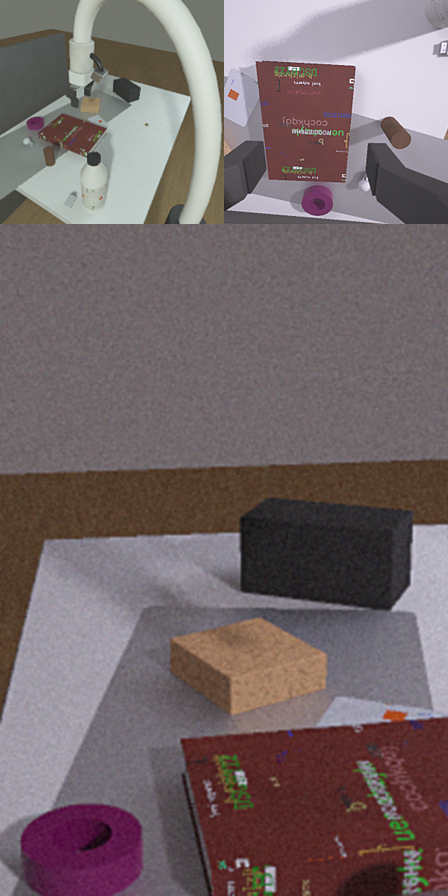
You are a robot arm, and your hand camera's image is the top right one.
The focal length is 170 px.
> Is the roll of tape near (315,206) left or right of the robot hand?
Left
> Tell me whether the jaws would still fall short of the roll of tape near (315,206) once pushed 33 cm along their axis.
No
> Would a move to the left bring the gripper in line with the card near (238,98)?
Yes
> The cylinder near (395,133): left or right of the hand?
Right
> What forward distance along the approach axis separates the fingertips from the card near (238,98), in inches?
Approximately 7.4 in
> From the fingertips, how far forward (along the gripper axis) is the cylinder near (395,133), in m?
Approximately 0.131 m
